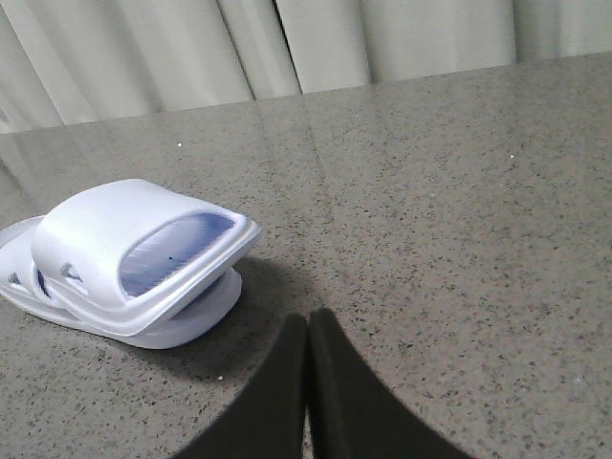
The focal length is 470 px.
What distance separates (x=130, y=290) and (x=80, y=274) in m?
0.033

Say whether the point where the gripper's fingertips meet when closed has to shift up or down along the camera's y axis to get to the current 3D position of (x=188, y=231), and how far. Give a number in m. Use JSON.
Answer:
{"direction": "up", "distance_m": 0.024}

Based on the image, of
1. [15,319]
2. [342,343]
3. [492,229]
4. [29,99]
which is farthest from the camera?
[29,99]

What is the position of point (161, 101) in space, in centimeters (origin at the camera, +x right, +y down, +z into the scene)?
(-22.7, -18.0, 72.0)

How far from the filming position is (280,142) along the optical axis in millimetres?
524

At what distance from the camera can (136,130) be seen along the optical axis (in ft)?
2.275

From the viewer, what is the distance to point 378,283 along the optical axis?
0.981 ft

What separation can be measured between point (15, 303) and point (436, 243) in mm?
321

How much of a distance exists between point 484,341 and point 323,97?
427 millimetres

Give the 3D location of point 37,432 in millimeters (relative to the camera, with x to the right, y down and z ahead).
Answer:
(-157, 123, 272)

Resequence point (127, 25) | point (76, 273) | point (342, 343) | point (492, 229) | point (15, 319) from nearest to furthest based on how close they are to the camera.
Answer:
point (342, 343) → point (76, 273) → point (492, 229) → point (15, 319) → point (127, 25)

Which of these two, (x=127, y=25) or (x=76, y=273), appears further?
(x=127, y=25)

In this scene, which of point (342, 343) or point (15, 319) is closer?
point (342, 343)

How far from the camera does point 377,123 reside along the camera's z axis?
0.496 meters

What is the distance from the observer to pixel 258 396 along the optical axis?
7.7 cm

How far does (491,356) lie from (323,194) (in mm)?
209

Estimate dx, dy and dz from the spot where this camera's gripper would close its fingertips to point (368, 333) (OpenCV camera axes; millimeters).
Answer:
(33, 33, 151)

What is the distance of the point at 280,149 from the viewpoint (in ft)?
1.665

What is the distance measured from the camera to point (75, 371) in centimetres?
30.6

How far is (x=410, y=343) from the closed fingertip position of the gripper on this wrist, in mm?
153

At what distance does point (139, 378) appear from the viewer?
287 millimetres

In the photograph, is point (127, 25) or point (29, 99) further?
point (29, 99)

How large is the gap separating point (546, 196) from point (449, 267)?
0.310 feet

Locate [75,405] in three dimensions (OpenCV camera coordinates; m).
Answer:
(-0.140, 0.111, 0.282)

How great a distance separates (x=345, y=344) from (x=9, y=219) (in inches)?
22.48

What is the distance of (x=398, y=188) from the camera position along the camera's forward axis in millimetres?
384

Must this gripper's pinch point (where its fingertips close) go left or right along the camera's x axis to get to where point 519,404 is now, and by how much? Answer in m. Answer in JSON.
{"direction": "right", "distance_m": 0.094}
